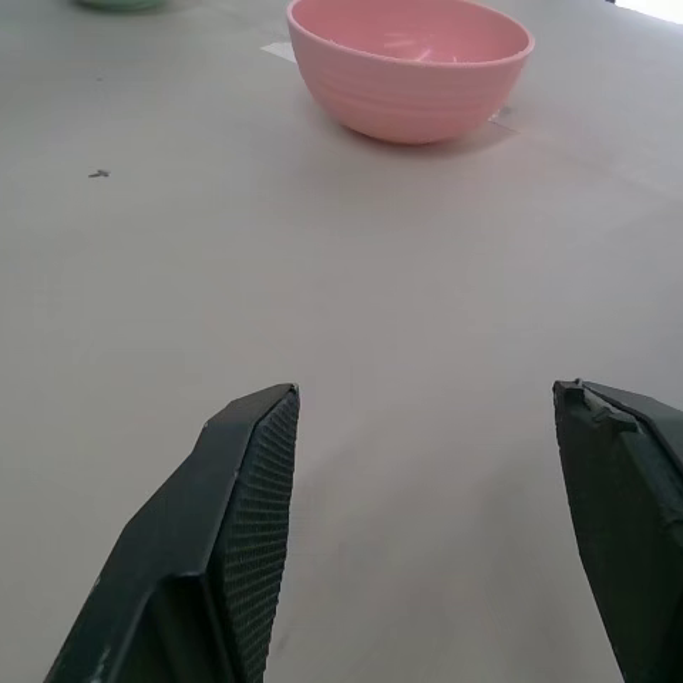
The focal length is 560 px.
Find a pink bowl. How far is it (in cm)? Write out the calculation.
Pixel: (392, 96)
Edge pixels: (300, 71), (520, 71)
Apparent span = 520 - 300 = 220 px
Actual span: about 11.2 cm
Depth = focal length * actual span / apparent span = 560 * 11.2 / 220 = 28.5 cm
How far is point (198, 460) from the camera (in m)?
0.071
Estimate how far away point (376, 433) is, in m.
0.158
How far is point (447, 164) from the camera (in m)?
0.314
